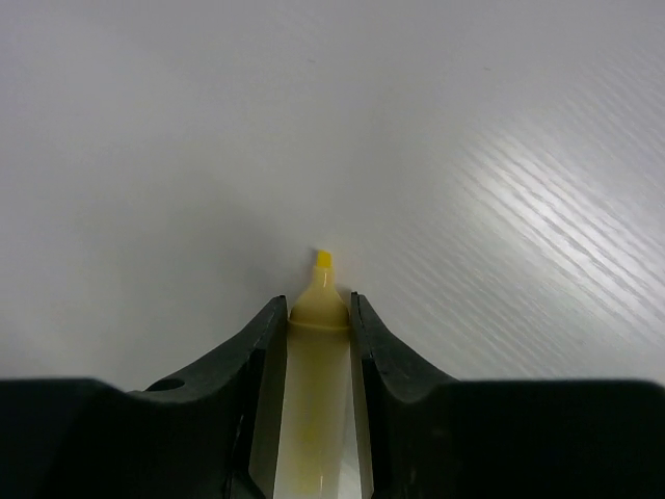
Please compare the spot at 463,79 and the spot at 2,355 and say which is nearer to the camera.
The spot at 463,79, I think.
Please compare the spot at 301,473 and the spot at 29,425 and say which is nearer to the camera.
The spot at 29,425, I think.
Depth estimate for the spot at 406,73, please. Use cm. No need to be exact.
It's about 14 centimetres away.
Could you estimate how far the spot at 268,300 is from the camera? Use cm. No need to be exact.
I'd estimate 15 centimetres.
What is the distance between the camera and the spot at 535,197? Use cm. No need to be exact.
Around 14 centimetres.
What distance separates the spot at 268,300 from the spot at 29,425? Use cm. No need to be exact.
Roughly 12 centimetres in a straight line.
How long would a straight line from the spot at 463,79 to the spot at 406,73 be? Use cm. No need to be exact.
My estimate is 2 centimetres.
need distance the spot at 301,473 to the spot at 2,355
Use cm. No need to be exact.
Approximately 13 centimetres.
